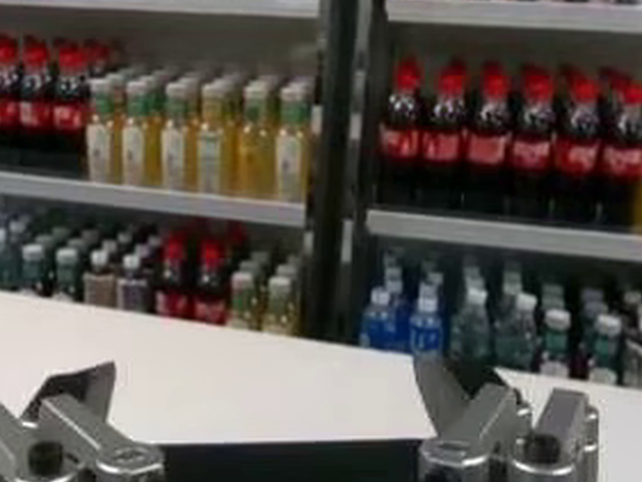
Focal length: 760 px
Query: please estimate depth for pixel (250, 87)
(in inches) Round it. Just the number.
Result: 52
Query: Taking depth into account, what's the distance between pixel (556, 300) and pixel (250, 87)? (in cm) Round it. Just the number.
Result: 65
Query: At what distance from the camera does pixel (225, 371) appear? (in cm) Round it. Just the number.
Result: 56
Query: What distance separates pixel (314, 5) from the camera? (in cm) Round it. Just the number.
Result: 126
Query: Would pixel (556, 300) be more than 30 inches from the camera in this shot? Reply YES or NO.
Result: YES
